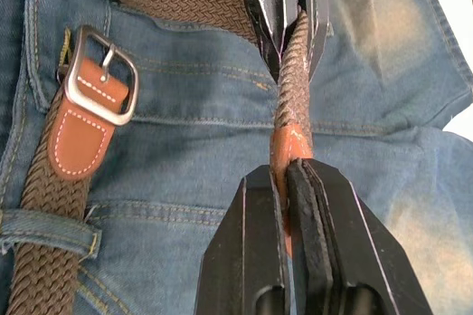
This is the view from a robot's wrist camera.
Turn this picture through a half turn: is the silver buckle then on the left or right of it?
Answer:
right
Moving the silver buckle away from the photo's centre by pushing: which side is the pusher on, right or left?
Answer:
right
